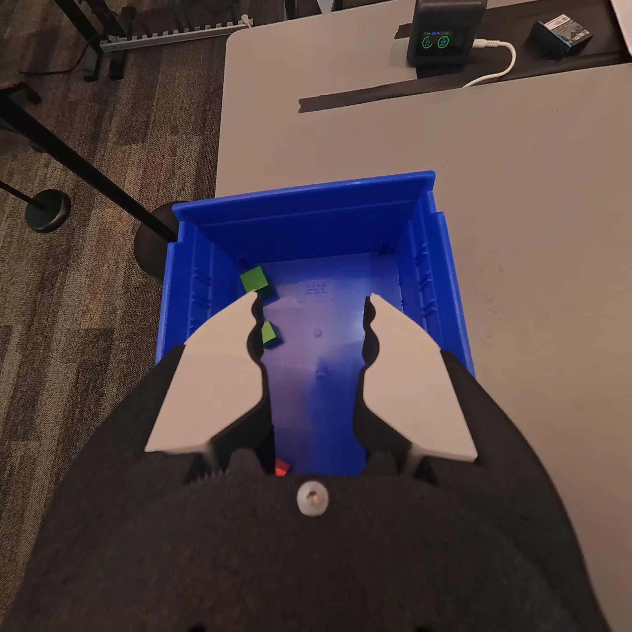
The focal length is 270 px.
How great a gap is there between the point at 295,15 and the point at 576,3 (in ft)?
5.670

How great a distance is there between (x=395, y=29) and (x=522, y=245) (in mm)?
353

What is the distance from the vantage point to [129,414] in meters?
0.068

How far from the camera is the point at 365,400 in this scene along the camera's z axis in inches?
2.87

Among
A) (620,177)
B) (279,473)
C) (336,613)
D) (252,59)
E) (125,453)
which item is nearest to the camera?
(336,613)

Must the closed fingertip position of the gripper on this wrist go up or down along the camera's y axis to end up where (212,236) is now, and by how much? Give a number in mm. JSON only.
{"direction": "up", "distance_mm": 68}

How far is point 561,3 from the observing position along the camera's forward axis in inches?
13.43

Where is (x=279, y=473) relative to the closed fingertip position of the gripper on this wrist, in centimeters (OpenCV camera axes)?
(-3.4, 15.9, 10.9)

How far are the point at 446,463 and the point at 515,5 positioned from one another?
0.581 metres

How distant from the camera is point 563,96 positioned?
0.311 metres

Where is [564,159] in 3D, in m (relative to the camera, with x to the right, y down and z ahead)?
(0.275, -0.174, 0.294)

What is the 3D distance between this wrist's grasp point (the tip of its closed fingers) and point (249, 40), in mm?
493

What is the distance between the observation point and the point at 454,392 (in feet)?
0.250

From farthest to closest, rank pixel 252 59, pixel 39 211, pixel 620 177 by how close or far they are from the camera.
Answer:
pixel 39 211, pixel 252 59, pixel 620 177

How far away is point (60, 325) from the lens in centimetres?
122.0

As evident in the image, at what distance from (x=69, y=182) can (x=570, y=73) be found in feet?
6.531

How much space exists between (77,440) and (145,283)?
69.7cm

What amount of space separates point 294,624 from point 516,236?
351 mm

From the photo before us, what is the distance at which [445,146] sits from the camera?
12.50 inches

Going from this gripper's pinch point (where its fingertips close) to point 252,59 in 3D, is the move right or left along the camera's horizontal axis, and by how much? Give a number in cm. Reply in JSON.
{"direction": "left", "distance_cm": 9.3}

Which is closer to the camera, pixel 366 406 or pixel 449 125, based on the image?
pixel 366 406

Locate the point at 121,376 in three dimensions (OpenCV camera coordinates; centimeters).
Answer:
(-82.2, 25.4, 112.1)

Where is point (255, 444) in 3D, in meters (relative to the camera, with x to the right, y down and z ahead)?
(-0.017, 0.036, 0.075)

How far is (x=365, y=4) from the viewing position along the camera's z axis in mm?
1381

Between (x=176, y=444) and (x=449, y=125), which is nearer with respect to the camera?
(x=176, y=444)

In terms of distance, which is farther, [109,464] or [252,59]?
[252,59]

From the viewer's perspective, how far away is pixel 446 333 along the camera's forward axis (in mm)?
188
